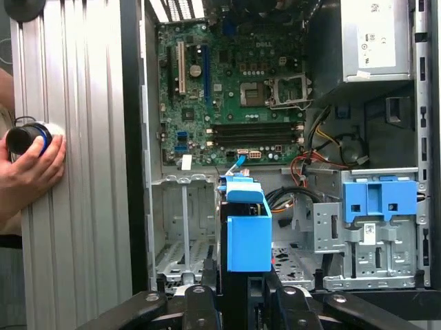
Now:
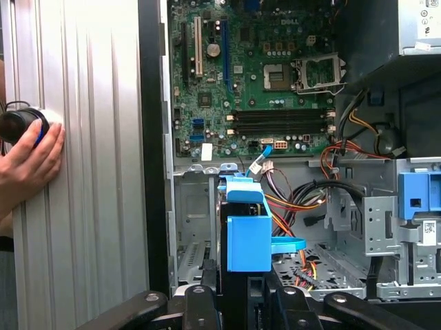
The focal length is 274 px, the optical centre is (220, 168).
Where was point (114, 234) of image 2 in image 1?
[109, 233]
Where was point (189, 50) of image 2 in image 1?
[174, 71]
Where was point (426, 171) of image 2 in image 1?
[365, 181]
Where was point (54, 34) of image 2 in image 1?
[56, 57]
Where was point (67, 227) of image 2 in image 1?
[68, 227]
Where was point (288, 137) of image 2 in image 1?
[261, 148]
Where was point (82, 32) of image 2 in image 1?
[81, 55]
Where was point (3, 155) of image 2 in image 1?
[11, 162]
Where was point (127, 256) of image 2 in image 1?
[120, 253]
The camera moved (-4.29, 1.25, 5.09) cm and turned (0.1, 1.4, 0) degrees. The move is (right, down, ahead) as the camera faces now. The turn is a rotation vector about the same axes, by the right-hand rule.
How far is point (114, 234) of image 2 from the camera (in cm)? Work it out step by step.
Match in image 1: (109, 233)
Lens distortion: small
With the camera's turn undone = (109, 233) rotated by (-0.1, -1.4, 0) degrees = (101, 234)
Parallax in x = 101 - 114 = -13 px
Pixels from centre = 101 - 220 = -119 px
Depth = (focal length * move right - pixels from centre * move ahead) / parallax = (274 * (-4.29) - (-119) * 5.09) / (-13) = (-1175.46 - (-605.71)) / (-13) = -569.75 / (-13) = 43.8 cm
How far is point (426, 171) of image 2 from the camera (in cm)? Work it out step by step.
Match in image 1: (365, 181)
Lens distortion: small
With the camera's turn undone = (365, 181) rotated by (-0.1, -1.4, 0) degrees = (357, 181)
Parallax in x = 357 - 426 = -69 px
Pixels from centre = 357 - 220 = 137 px
Depth = (focal length * move right - pixels from centre * move ahead) / parallax = (274 * (-4.29) - 137 * 5.09) / (-69) = (-1175.46 - 697.33) / (-69) = -1872.79 / (-69) = 27.1 cm
